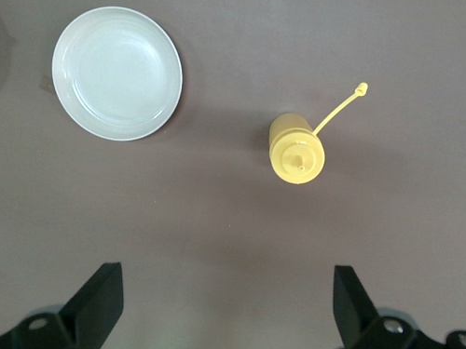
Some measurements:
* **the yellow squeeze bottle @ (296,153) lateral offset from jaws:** 2.4 inches to the right
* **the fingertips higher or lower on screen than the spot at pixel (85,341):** higher
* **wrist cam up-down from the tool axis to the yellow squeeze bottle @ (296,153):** 0.8 inches up
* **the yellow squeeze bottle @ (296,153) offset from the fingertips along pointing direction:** 9.7 inches
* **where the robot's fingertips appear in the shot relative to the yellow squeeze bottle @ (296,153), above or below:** below
